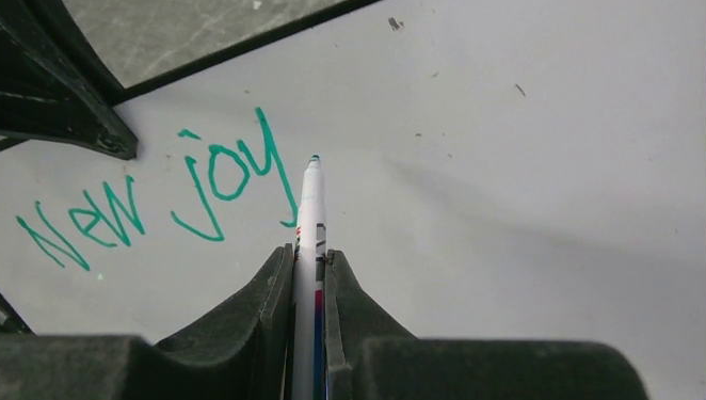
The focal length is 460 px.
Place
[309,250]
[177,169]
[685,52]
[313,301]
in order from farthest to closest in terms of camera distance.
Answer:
[177,169] → [685,52] → [309,250] → [313,301]

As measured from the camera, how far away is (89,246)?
0.872ft

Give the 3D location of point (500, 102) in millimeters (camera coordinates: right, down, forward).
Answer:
(67, -44, 214)

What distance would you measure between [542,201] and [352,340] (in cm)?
18.5

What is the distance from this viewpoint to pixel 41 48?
0.19m

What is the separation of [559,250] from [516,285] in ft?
0.10

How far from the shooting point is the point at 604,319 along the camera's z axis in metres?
0.27

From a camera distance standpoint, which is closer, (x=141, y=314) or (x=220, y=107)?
(x=220, y=107)

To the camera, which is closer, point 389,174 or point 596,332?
point 389,174

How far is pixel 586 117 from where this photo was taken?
215 millimetres

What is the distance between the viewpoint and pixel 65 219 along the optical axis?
258 mm

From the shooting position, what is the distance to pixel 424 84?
21.2 centimetres

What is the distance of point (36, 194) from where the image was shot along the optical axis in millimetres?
252

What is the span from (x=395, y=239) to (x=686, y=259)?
15.0 cm

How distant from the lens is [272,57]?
0.688ft

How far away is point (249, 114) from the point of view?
22.3cm

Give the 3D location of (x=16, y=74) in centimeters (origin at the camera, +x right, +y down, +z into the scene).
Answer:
(-14.8, -5.5, 19.4)

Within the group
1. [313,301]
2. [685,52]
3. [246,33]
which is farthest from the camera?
[246,33]

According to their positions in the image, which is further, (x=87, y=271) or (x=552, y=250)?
(x=87, y=271)

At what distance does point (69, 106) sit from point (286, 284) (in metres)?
0.17

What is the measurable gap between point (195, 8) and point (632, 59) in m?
0.49

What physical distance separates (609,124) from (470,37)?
3.00 inches

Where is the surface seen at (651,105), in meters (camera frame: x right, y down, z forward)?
(0.132, -0.042, 0.211)
